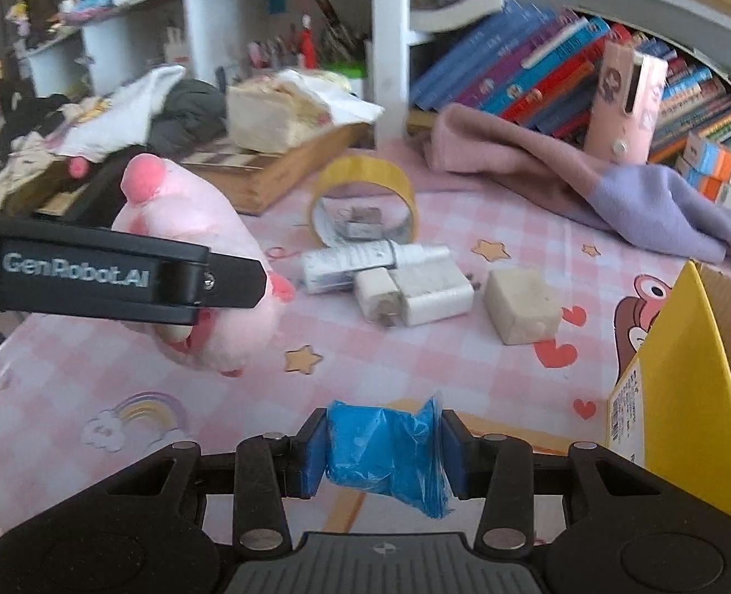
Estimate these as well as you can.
Measured point to point, the cream block at pixel 524,304 and the point at 562,217 are 8 inches apart.
In this photo, of the crumpled blue plastic bag at pixel 385,456 and the small white bottle at pixel 374,263, the one closer to the camera is the crumpled blue plastic bag.
The white charger at pixel 418,296 has a depth from the camera of 11 inches.
